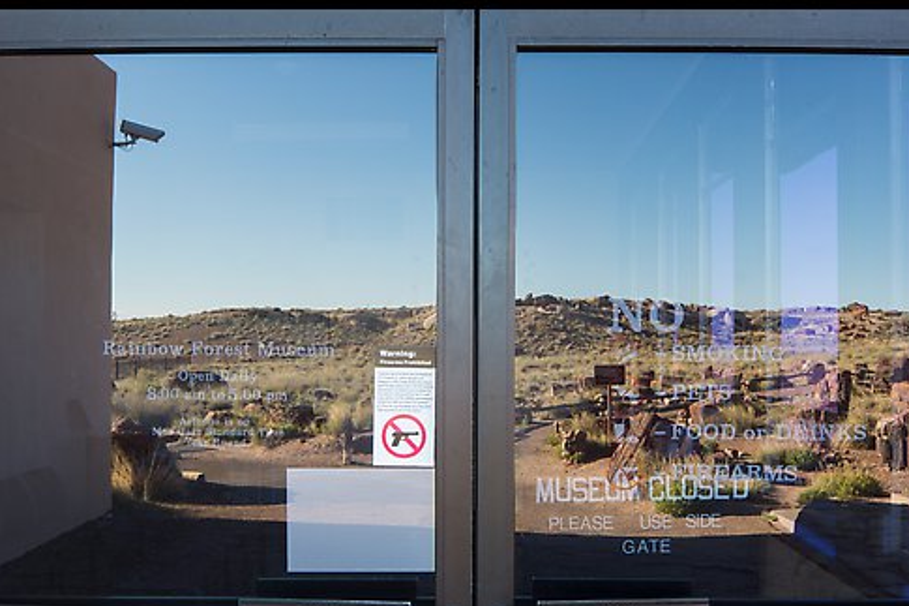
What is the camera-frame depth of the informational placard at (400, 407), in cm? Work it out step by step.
Opposite edges: (405, 347), (403, 466)
True size parallel to the image plane ≈ 39.0 cm
Size in the image = √((405 - 403)² + (466 - 347)²) = 119 px
Focal length ≈ 750 px
Distance from the camera = focal length · true size / size in the image = 750 · 39.0 / 119 = 245.8 cm
